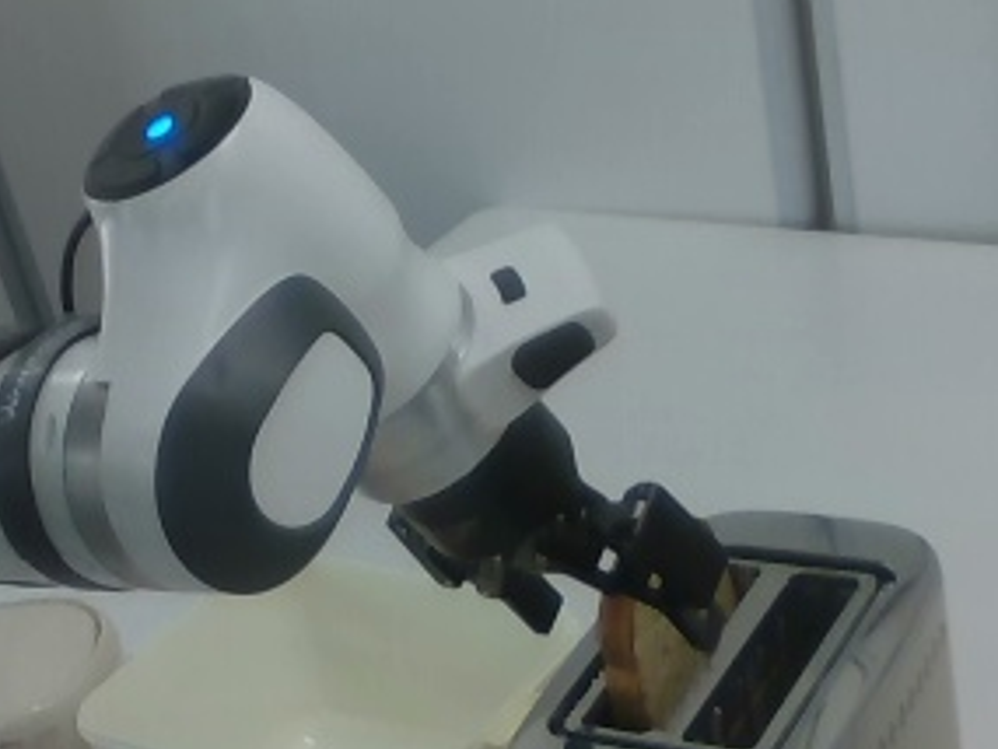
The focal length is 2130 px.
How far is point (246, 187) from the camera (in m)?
0.726
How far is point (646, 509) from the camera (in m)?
0.865
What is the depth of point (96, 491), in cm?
72.9
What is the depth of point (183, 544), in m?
0.720
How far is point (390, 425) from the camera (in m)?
0.804
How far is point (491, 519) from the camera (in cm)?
85.9
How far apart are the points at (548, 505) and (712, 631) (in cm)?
11.1
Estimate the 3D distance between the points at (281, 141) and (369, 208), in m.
0.047
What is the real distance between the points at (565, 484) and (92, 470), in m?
0.224
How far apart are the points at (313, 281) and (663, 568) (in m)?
0.213
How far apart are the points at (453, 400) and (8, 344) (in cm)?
16.8
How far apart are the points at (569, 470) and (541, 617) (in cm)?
13.7
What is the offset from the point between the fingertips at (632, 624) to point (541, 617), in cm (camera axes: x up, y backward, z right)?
0.3, -2.0, -4.1
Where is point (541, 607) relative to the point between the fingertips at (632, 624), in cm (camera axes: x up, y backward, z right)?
0.8, -2.0, -4.1
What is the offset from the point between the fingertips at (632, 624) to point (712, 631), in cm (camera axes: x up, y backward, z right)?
-0.3, 4.7, 3.0
